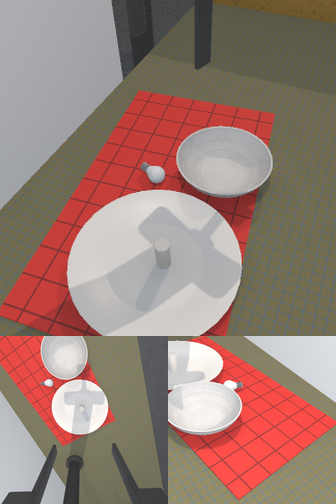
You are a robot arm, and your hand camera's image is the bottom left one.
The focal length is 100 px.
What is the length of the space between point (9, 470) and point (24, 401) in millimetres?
512

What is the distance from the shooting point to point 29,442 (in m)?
0.90

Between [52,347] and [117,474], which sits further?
[117,474]

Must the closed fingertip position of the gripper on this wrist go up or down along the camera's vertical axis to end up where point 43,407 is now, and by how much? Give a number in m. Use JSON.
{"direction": "up", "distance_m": 0.088}

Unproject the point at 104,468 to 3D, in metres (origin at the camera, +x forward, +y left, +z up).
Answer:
(0.554, -0.115, -0.272)

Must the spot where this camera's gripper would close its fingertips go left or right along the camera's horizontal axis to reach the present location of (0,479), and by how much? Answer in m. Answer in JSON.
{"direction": "left", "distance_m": 0.479}

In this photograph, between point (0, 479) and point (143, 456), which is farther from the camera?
point (0, 479)

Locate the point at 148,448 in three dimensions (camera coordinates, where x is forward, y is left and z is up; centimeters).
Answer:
(50.9, -33.0, -14.4)

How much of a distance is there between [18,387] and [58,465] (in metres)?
0.42

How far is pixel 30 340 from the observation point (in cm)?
34.0

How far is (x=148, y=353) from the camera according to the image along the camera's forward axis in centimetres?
111.2

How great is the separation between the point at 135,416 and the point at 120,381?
6.69 inches

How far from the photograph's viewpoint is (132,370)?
38.0cm

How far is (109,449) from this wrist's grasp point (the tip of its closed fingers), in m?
0.42

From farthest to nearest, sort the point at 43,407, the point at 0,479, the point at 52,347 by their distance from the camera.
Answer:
the point at 0,479 → the point at 43,407 → the point at 52,347

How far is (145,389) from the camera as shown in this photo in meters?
0.41

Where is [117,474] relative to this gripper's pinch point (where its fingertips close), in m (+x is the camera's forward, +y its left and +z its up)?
(0.451, -0.195, -0.279)

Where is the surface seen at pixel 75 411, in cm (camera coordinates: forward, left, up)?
(42.7, 3.5, 3.7)

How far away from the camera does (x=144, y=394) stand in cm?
41.3

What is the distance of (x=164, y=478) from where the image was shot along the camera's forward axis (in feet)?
5.95

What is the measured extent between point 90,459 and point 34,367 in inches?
19.11

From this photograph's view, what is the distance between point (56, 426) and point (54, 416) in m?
0.06

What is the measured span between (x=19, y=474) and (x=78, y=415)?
2.085ft

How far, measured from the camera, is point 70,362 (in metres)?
0.36

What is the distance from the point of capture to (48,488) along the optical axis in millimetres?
905

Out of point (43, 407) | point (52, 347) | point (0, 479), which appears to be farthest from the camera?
point (0, 479)
